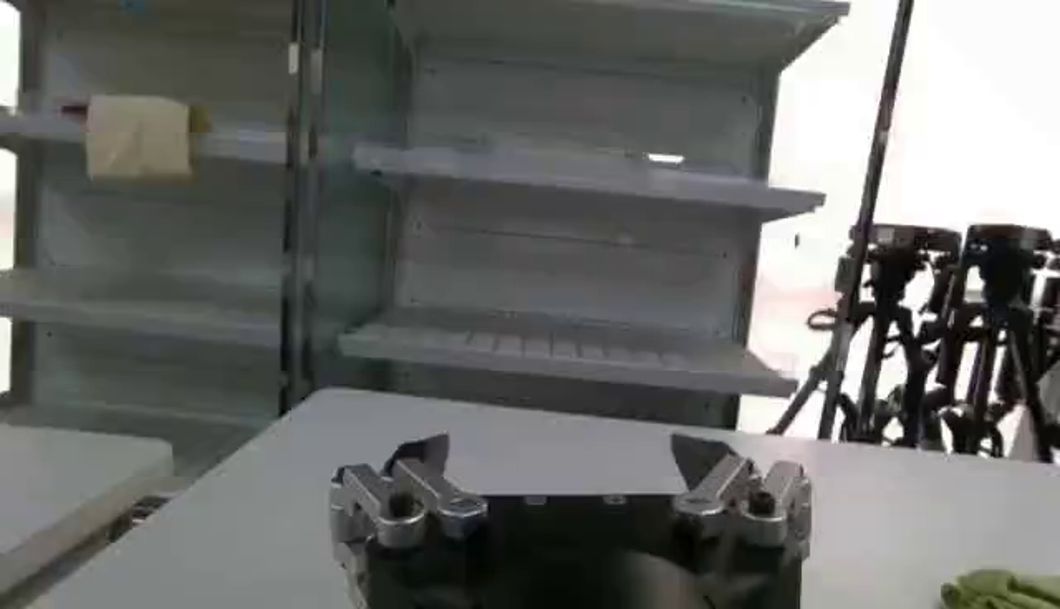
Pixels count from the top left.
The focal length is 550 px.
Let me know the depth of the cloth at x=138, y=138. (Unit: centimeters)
102.8 centimeters
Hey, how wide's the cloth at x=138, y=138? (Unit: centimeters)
18.9 centimeters
